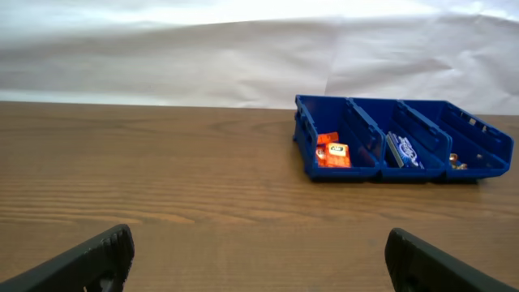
Measured point to point, the orange box at pixel (337, 151) and the blue wrapper at pixel (404, 153) are 4 inches apart.
The camera sees the blue wrapper at pixel (404, 153) at a depth of 16 inches.
Relative to the camera, the orange box at pixel (337, 151) sits at a depth of 16 inches.
